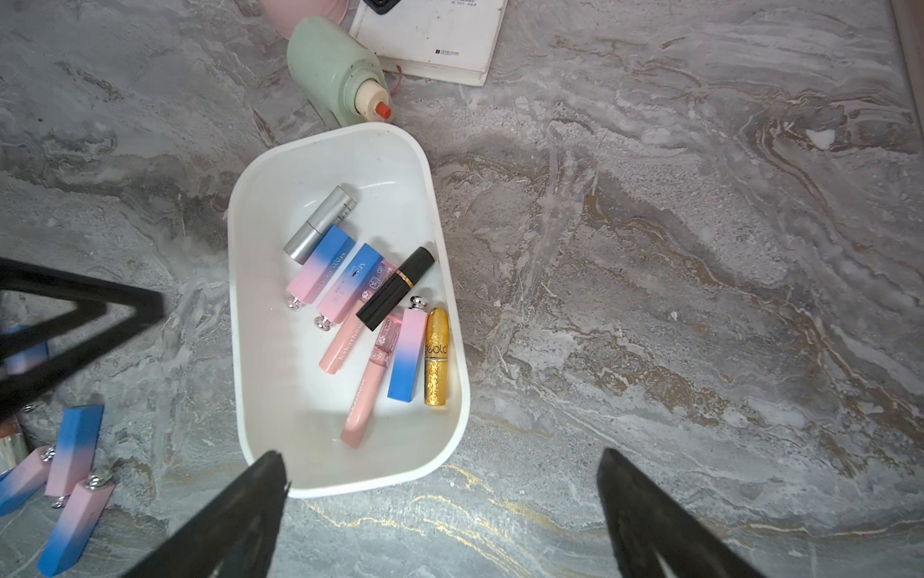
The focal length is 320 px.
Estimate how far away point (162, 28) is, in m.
0.399
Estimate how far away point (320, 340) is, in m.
0.300
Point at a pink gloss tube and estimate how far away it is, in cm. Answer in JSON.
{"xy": [357, 418], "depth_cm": 27.1}
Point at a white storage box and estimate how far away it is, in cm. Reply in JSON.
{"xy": [293, 402], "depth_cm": 28.0}
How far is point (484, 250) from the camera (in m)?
0.298
